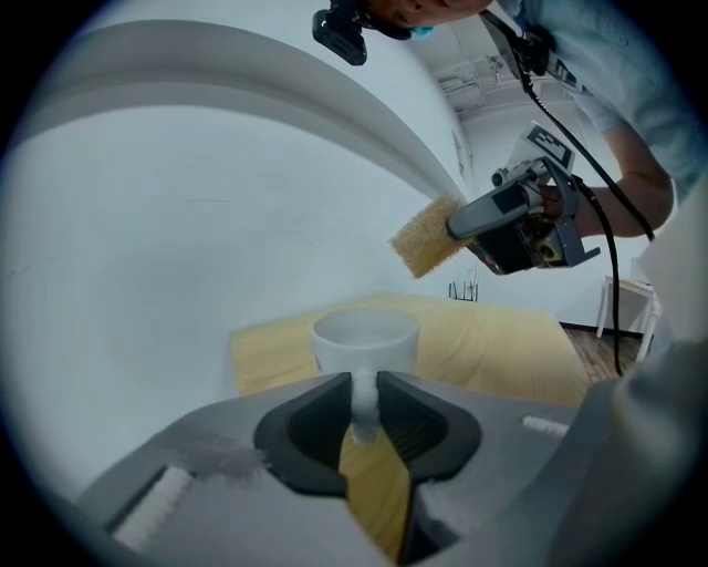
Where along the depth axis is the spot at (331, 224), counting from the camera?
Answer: 508 millimeters
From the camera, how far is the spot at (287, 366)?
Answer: 222 millimeters
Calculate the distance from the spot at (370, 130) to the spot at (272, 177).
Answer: 508 millimeters
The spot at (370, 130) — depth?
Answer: 554 millimeters
